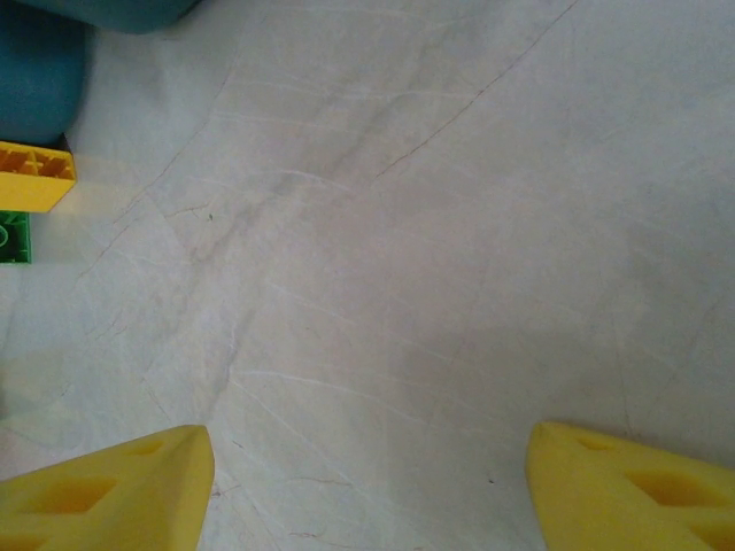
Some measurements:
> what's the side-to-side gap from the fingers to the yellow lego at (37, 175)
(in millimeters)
About 146 mm to the left, I think.
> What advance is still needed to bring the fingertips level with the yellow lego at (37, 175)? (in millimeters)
Approx. 128 mm.
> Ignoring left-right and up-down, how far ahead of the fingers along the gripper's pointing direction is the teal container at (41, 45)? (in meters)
Around 0.13 m to go.
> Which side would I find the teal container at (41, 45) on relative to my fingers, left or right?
Left, that's it.
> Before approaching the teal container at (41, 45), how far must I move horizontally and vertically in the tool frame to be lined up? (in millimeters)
Move the gripper 128 mm to the left and 77 mm up.
